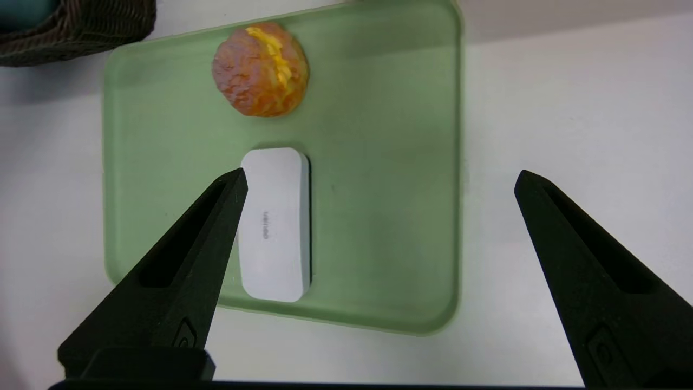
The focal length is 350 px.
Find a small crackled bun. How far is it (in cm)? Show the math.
Position in the image: (258, 65)
Edges: (228, 100), (297, 42)
Size in the image = sqrt((297 - 228)^2 + (100 - 42)^2) = 90 px
True size ≈ 7.4 cm
Distance = focal length * true size / size in the image = 350 * 7.4 / 90 = 28.8 cm
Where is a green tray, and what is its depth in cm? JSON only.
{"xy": [371, 126], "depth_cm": 29.3}
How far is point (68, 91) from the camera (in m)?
0.420
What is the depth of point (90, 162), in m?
0.411
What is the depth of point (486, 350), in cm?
26.9
